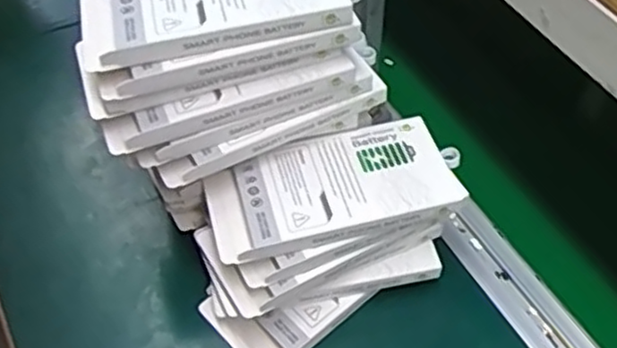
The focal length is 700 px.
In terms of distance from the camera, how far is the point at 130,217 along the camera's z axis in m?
0.525

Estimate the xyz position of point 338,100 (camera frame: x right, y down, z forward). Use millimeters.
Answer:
(19, -46, 442)

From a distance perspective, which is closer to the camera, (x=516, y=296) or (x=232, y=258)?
(x=232, y=258)

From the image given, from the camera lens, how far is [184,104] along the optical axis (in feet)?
1.361

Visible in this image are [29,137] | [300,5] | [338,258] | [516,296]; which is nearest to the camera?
[300,5]

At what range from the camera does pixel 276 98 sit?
16.55 inches

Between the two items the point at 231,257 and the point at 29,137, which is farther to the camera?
the point at 29,137

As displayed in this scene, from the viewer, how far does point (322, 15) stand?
0.394 m

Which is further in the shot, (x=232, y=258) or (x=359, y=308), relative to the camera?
(x=359, y=308)

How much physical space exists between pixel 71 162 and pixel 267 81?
21.9cm

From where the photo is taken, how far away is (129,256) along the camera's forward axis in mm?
503

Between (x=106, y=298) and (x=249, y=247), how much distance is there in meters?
0.130

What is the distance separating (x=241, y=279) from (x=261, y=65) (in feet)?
0.422

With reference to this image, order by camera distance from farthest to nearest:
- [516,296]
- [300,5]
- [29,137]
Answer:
1. [29,137]
2. [516,296]
3. [300,5]

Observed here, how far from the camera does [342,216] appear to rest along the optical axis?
422mm

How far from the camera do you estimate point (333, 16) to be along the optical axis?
396mm

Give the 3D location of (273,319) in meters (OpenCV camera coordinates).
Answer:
(-0.023, 0.095, 0.454)

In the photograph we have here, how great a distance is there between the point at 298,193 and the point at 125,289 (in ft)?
0.480

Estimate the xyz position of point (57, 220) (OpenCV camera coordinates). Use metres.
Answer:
(-0.185, 0.034, 0.524)

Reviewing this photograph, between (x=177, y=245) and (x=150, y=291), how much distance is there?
40 mm

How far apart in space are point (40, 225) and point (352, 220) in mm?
245

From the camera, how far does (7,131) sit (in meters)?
0.590

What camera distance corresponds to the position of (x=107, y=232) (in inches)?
20.34
